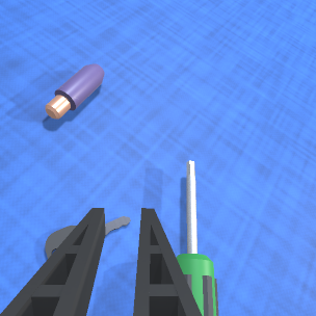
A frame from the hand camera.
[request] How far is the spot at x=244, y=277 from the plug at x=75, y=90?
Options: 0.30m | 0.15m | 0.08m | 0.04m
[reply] 0.15m
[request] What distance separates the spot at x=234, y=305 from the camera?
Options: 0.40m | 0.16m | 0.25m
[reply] 0.16m
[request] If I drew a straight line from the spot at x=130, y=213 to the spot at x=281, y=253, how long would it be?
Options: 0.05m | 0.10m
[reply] 0.10m
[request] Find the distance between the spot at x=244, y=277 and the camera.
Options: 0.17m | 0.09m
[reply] 0.17m
